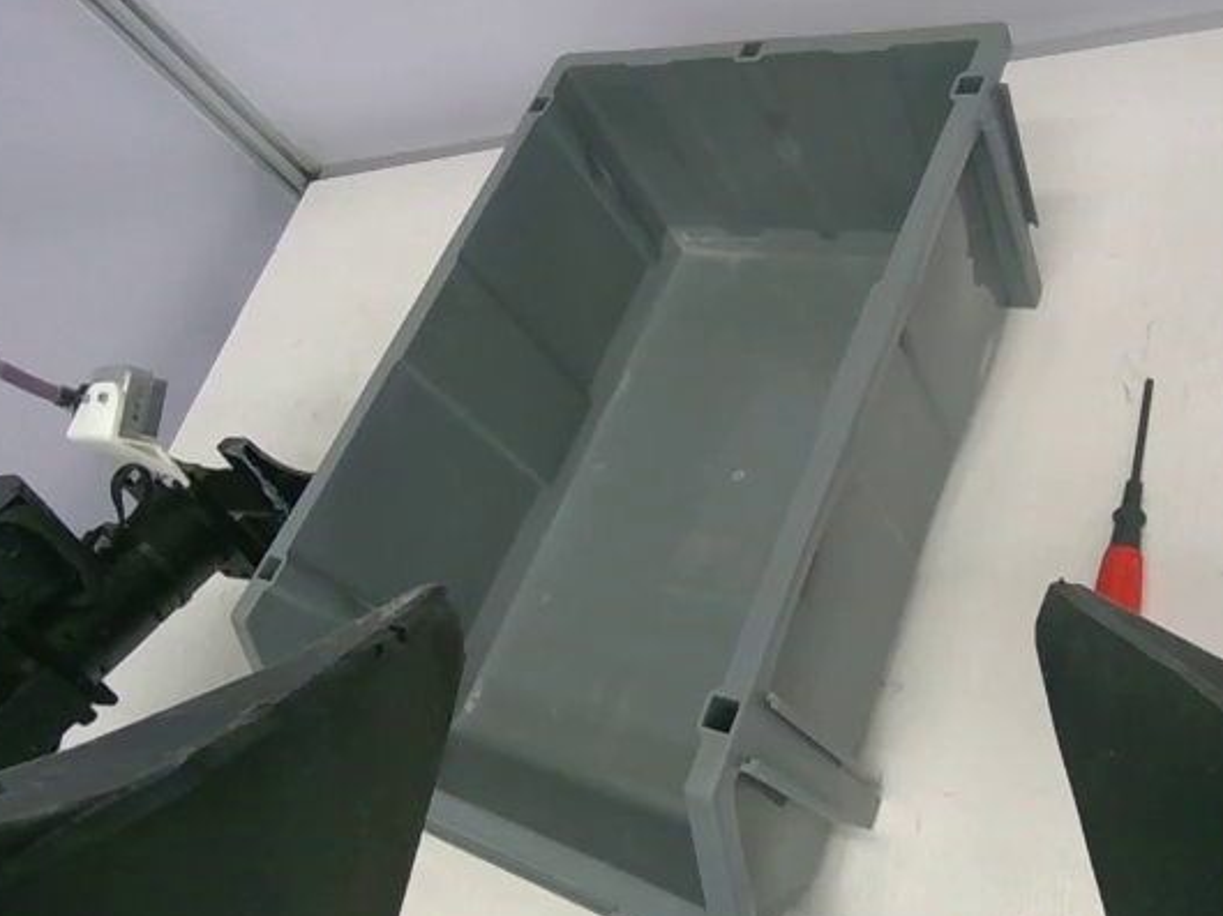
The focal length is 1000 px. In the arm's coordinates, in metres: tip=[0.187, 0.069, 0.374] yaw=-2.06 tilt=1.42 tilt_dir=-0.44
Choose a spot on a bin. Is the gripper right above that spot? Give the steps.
Bin: pixel (831, 481)
Where the gripper would land: (1063, 904)
Offset right in the picture ≈ -0.047 m
Offset up in the picture ≈ 0.140 m
Picture right, in the arm's axes = (cos(yaw), sin(yaw)) = (cos(-2.06), sin(-2.06)) = (-0.470, -0.883)
Picture up, in the arm's axes = (-sin(yaw), cos(yaw)) = (0.883, -0.470)
Move = offset right × picture right + offset up × picture up = -0.047 × (-0.470, -0.883) + 0.140 × (0.883, -0.470) = (0.146, -0.024) m
New position = tip + move = (0.187, 0.069) + (0.146, -0.024) = (0.333, 0.045) m
Length of the move = √(0.146² + (-0.024)²) = 0.148 m
Lined up (within 0.02 m)? 0.148 ≥ 0.02, so no
